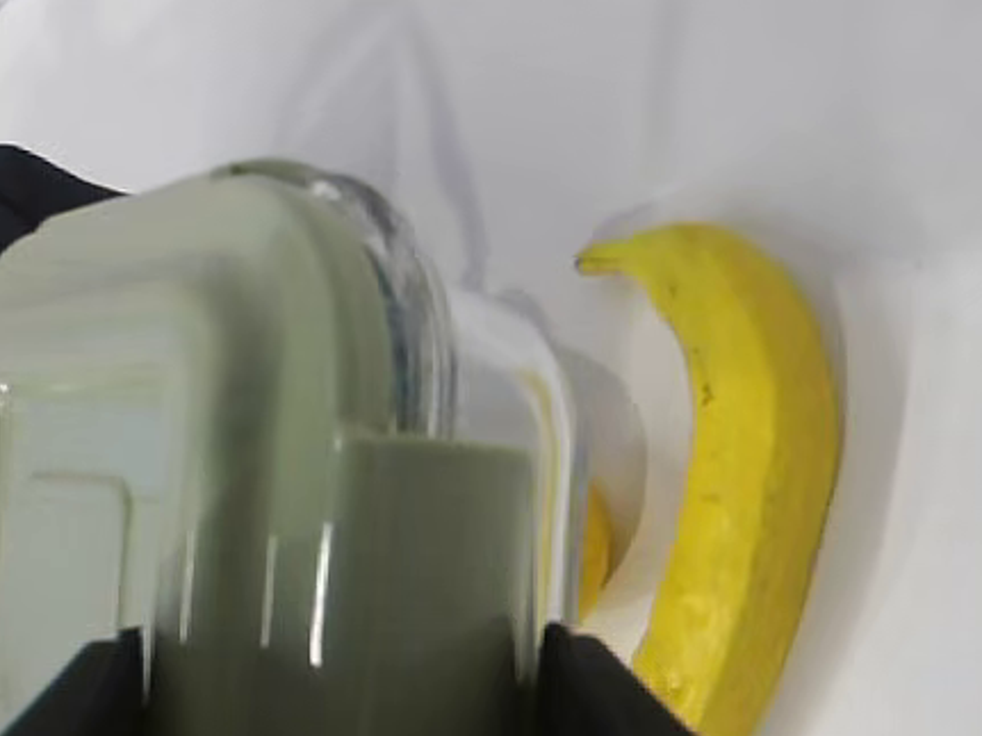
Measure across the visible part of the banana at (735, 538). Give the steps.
Physical size ≈ 14.7 cm
Endpoints: (692, 225), (760, 715)
Apparent size = sqrt((760 - 692)^2 + (715 - 225)^2) = 495 px
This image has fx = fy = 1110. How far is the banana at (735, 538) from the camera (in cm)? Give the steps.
Depth = focal length * physical size / apparent size = 1110 * 14.7 / 495 = 33.0 cm
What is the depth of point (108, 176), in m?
0.660
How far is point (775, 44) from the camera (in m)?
0.354
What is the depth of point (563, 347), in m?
0.405
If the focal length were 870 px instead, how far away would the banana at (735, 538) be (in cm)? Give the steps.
Depth = focal length * physical size / apparent size = 870 * 14.7 / 495 = 25.8 cm
